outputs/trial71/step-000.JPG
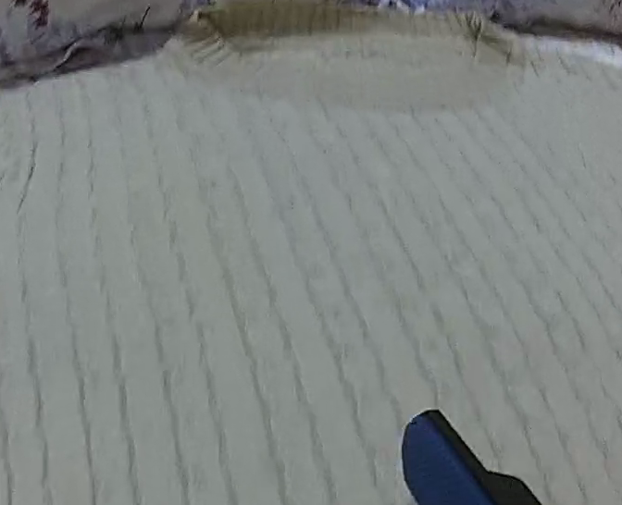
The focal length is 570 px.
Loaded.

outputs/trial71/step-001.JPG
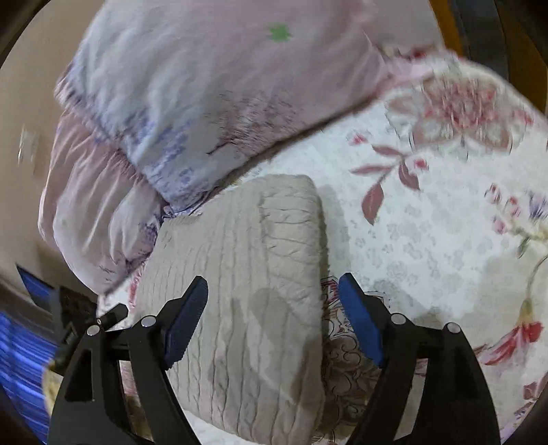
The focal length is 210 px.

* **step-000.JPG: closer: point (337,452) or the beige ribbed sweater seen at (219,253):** point (337,452)
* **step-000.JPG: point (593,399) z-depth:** 0.177 meters
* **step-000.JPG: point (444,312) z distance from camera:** 0.198 meters
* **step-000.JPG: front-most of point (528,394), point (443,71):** point (528,394)
